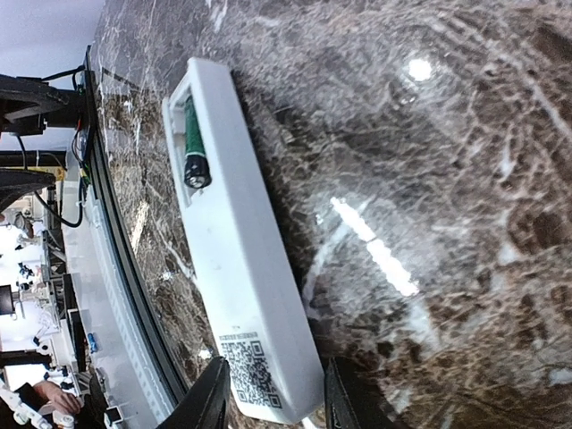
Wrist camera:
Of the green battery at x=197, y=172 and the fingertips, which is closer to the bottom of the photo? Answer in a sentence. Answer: The fingertips are nearer the bottom of the photo than the green battery at x=197, y=172.
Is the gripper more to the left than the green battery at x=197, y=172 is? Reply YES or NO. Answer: NO
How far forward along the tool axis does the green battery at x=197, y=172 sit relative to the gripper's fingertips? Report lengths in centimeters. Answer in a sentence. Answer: The along-axis distance from the fingertips to the green battery at x=197, y=172 works out to 4.0 cm.
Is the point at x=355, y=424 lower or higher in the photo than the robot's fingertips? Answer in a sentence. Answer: The point at x=355, y=424 is lower in the photo.
